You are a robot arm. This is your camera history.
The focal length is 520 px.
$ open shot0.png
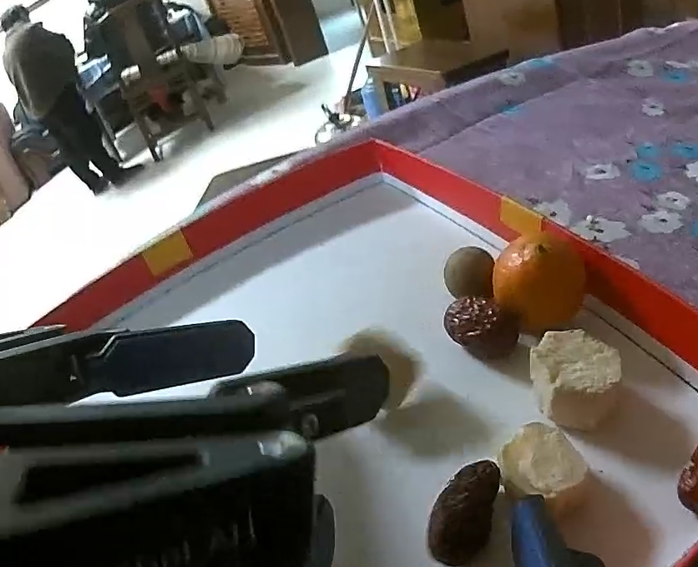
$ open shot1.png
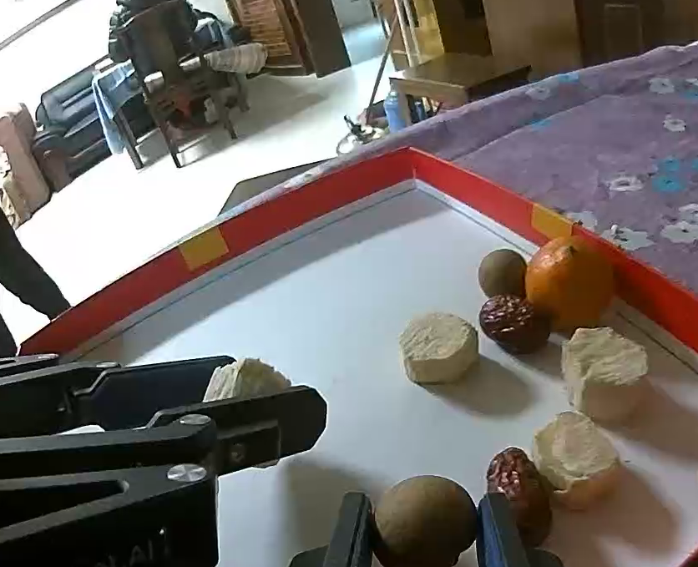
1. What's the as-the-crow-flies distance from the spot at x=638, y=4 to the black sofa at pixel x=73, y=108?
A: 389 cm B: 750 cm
A
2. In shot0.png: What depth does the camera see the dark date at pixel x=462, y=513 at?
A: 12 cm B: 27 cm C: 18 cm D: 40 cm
A
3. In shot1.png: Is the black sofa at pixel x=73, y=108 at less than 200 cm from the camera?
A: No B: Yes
A
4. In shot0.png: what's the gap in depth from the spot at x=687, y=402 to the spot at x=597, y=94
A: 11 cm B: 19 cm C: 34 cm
B
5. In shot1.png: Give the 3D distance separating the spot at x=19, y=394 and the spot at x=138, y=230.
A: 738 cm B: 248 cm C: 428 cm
B
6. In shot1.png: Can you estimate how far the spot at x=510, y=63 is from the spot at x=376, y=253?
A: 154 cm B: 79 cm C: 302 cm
A
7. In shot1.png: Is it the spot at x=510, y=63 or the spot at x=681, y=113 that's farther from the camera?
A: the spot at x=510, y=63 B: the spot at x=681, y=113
A
